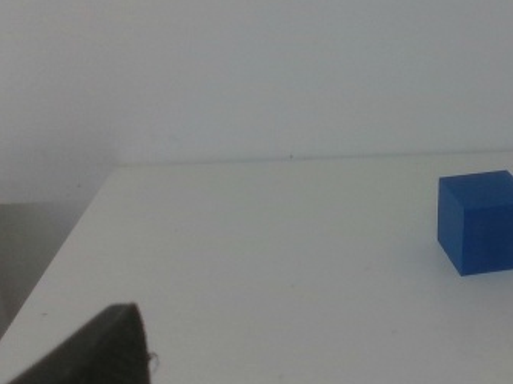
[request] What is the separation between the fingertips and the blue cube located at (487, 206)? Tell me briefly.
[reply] About 33.7cm straight-line.
